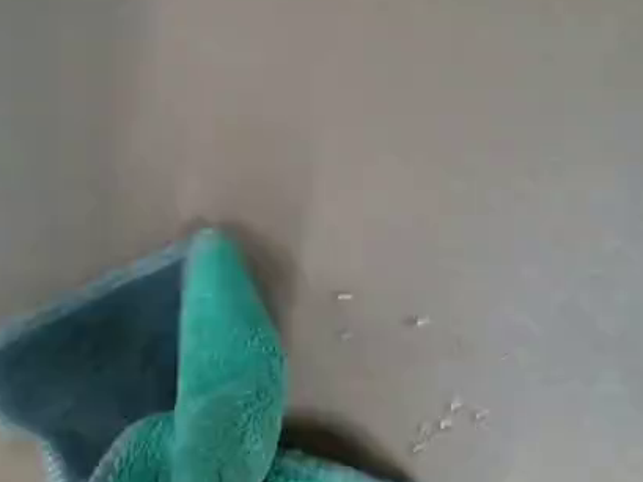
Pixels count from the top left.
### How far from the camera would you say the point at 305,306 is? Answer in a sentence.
Its depth is about 168 mm.

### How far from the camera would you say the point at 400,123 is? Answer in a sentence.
Its depth is about 158 mm.

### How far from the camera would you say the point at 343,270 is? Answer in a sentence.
Its depth is about 166 mm.

